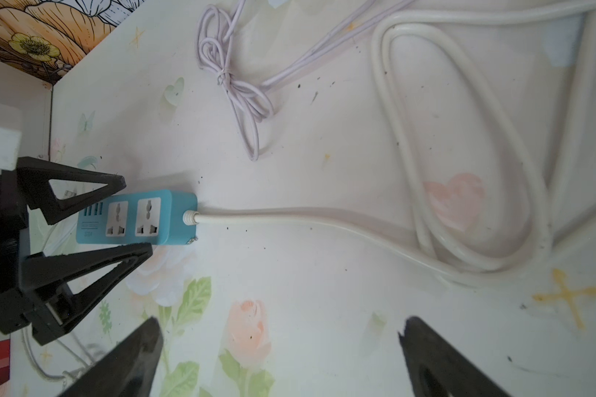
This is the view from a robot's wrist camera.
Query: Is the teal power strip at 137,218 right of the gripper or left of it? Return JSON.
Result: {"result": "left"}
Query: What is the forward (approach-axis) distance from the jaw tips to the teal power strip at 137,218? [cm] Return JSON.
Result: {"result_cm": 13.9}
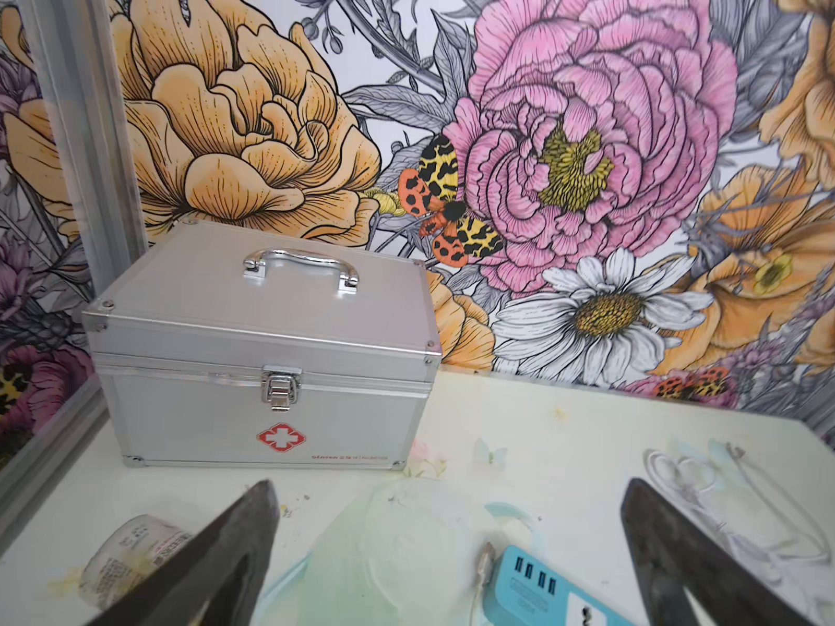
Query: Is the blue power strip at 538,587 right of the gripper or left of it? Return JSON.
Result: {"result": "right"}
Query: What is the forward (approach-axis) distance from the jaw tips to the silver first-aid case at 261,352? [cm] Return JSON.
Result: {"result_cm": 15.2}
